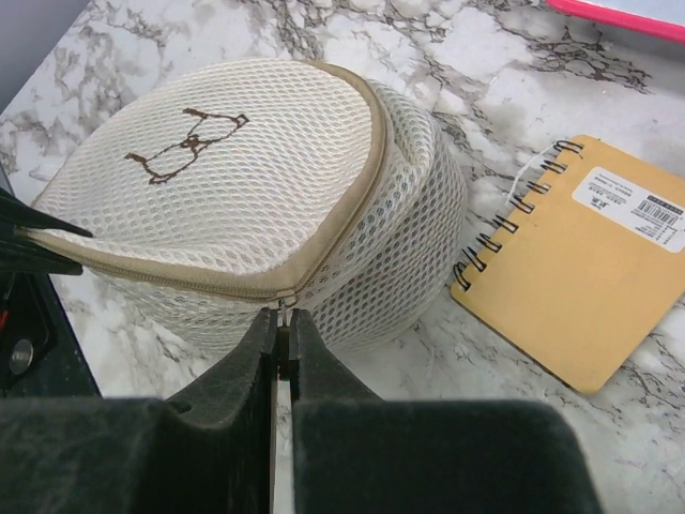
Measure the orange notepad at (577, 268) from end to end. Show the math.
Actual size ≈ 10.5 cm
Opposite edges: (513, 343), (662, 170)
Size in pixels = √((662 − 513)² + (343 − 170)²) = 228 px
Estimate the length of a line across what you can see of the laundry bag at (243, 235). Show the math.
Actual size ≈ 12.9 cm
Opposite edges: (179, 335), (350, 72)
Size in pixels = √((350 − 179)² + (335 − 72)²) = 314 px
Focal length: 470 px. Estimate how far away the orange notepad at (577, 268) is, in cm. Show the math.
Distance = focal length × actual size ÷ size in pixels = 470 × 10.5 ÷ 228 = 21.6 cm
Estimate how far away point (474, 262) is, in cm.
23.9
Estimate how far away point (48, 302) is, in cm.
40.8
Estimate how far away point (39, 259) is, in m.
0.159
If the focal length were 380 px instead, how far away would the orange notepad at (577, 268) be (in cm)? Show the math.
Distance = focal length × actual size ÷ size in pixels = 380 × 10.5 ÷ 228 = 17.5 cm
